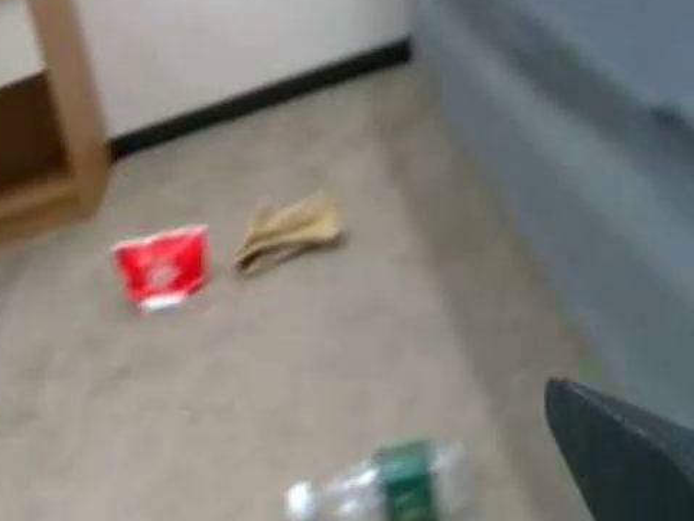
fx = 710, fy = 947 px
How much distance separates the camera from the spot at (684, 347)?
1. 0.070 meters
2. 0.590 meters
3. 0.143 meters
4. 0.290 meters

2.

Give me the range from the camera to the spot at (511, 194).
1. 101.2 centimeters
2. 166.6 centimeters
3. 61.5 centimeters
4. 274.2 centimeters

1.

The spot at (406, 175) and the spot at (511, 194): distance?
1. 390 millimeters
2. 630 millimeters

1.

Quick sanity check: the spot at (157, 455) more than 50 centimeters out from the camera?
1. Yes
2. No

1.

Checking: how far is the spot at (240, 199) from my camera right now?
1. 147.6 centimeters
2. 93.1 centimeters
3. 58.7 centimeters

1.

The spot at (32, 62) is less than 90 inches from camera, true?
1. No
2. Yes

2.

